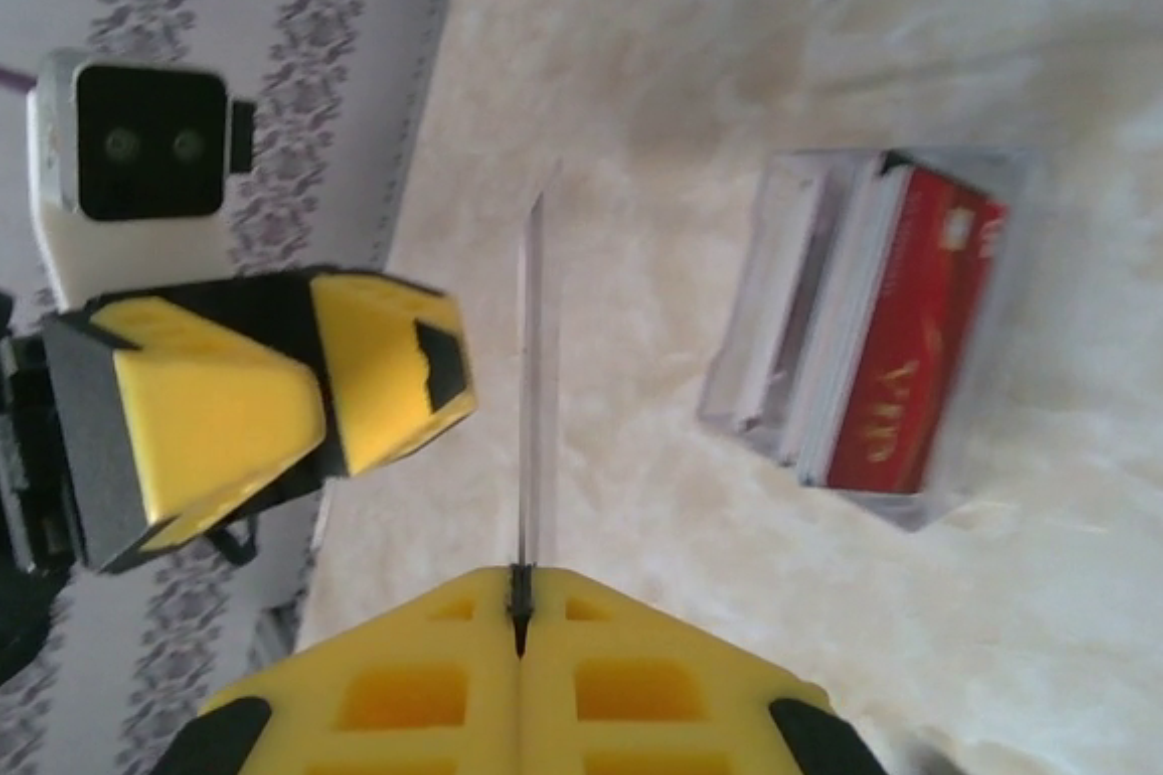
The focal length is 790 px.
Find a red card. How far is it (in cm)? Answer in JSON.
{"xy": [950, 224], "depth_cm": 21.0}
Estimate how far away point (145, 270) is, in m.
0.220
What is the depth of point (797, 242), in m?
0.259
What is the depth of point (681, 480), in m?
0.356
